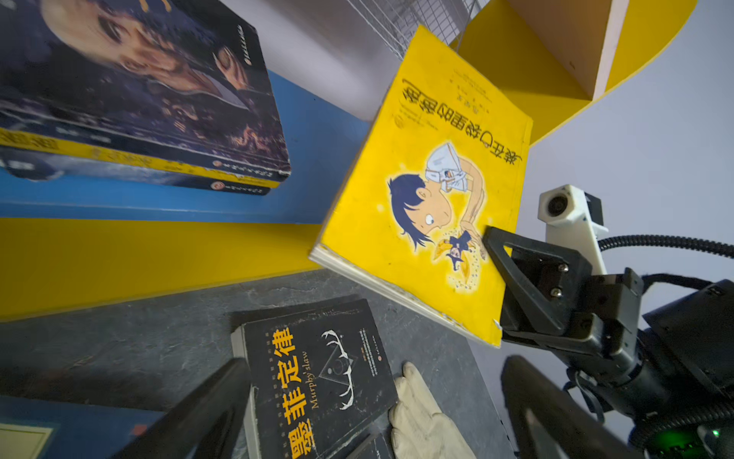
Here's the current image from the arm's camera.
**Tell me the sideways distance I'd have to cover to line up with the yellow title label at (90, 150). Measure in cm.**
Roughly 13.0 cm left.

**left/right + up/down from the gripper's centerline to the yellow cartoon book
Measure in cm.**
About 4.6 cm right and 3.4 cm up.

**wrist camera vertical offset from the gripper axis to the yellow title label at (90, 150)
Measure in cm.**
Just 6.3 cm up.

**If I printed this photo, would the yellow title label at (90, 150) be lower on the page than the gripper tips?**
No.

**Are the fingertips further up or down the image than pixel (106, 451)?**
The fingertips are further up in the image.

